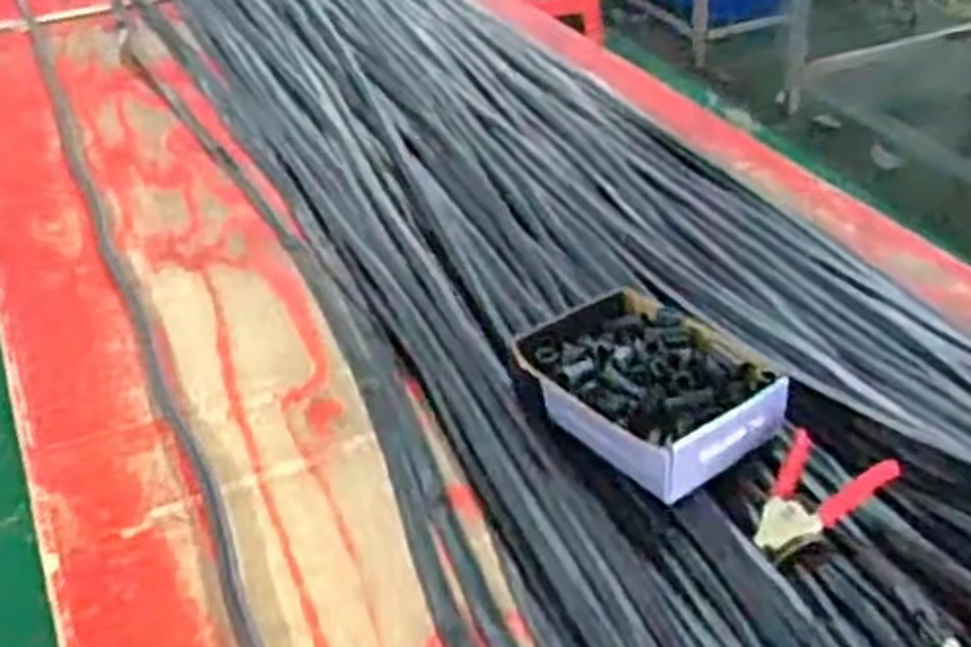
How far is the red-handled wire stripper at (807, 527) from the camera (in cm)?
107.2
